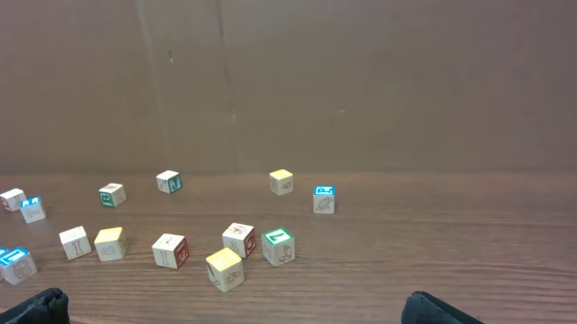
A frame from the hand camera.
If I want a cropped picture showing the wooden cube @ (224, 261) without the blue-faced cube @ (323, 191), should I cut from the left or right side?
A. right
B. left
A

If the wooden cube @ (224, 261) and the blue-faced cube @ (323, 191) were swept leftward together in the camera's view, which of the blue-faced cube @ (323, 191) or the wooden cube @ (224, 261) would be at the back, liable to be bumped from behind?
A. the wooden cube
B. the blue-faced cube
B

